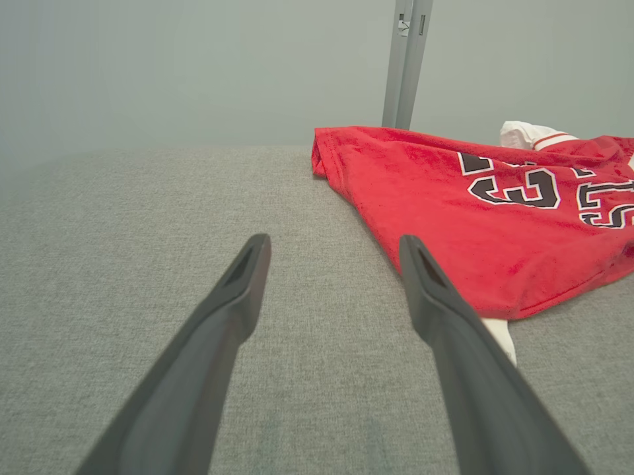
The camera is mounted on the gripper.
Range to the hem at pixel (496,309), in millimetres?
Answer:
Approx. 190 mm
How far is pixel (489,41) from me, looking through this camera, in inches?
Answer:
Approx. 23.1 in
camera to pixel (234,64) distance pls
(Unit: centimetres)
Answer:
Approx. 57.8 cm
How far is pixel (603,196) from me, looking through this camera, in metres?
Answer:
Approx. 0.272 m
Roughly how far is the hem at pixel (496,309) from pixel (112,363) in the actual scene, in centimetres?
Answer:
Approx. 21.6 cm
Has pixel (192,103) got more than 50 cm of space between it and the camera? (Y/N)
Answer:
Y
